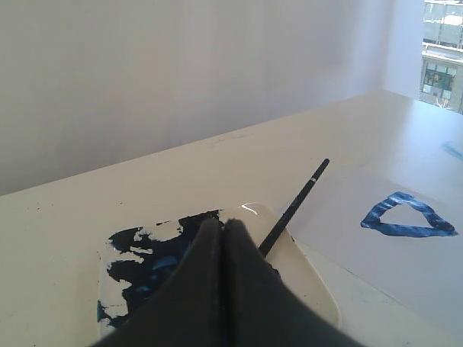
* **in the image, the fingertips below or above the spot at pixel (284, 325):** above
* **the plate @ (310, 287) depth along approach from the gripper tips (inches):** 9.1
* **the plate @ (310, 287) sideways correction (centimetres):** right 9.9
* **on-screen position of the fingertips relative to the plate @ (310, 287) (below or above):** above
